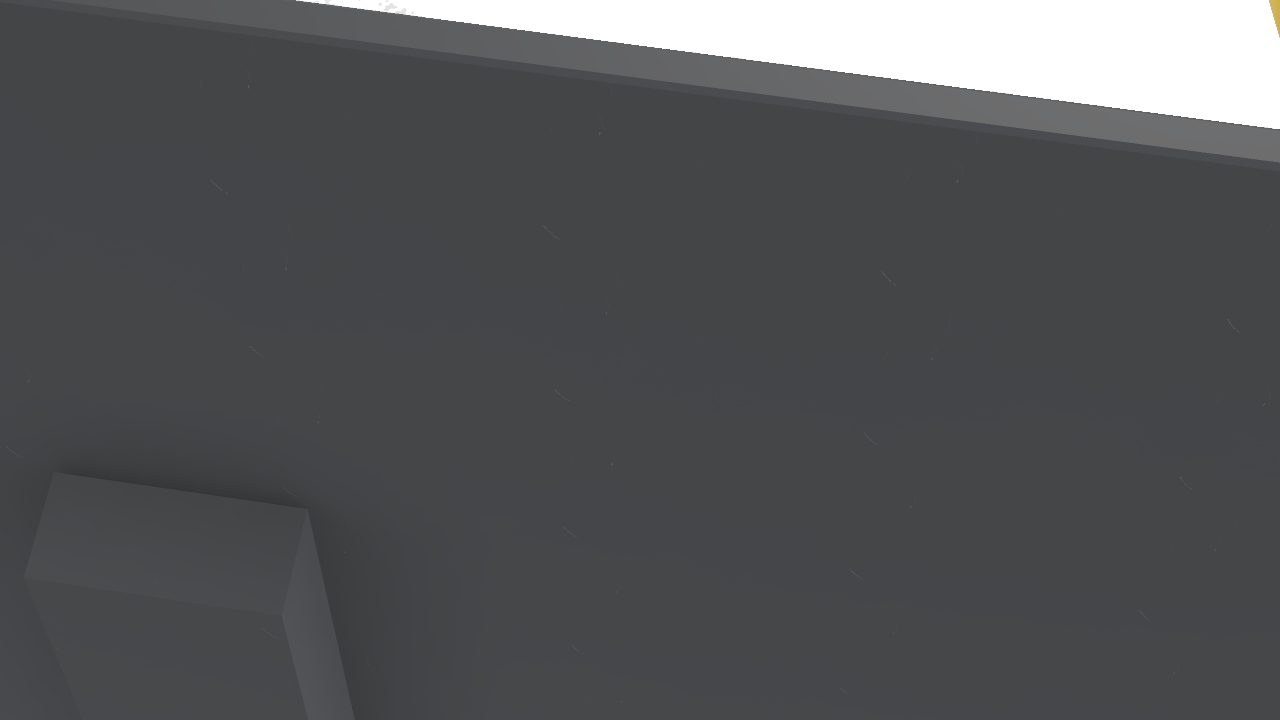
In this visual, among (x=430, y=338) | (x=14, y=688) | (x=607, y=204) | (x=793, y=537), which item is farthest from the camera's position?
(x=14, y=688)

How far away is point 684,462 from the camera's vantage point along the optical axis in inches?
24.91

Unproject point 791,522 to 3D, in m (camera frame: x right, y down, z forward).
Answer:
(0.031, 0.033, 0.648)

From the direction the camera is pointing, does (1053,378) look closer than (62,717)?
Yes

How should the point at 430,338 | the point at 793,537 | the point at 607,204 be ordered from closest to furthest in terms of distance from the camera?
the point at 607,204
the point at 430,338
the point at 793,537

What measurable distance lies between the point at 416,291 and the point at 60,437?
11.6cm

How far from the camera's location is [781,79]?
1.704ft

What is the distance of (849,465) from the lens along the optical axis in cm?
62.2

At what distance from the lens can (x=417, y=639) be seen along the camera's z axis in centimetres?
73.1

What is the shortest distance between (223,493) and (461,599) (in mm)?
61

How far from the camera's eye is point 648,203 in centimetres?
55.1

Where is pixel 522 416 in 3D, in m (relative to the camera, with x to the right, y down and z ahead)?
(-0.023, 0.011, 0.627)

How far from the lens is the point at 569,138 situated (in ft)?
1.762

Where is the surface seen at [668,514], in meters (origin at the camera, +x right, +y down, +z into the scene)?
(0.006, 0.031, 0.654)

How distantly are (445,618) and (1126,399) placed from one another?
0.196 metres

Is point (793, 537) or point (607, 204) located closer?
point (607, 204)

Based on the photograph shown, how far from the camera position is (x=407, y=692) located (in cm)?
75.9

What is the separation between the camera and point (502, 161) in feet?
1.794

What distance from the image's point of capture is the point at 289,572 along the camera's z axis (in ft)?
2.196

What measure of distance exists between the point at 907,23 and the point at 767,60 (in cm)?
4.9

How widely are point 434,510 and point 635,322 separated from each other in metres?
0.101

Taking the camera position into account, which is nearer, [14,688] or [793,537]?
[793,537]

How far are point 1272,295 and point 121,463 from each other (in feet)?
0.838
